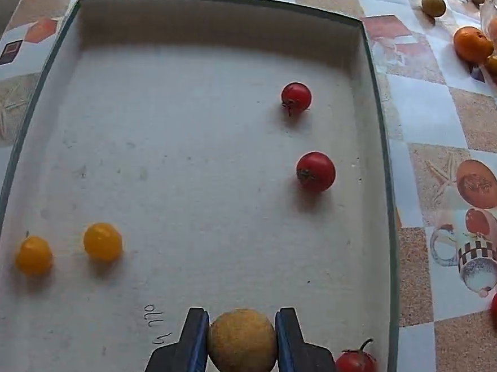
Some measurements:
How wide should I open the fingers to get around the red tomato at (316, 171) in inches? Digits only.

0.9

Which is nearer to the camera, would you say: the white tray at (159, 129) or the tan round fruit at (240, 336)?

tan round fruit

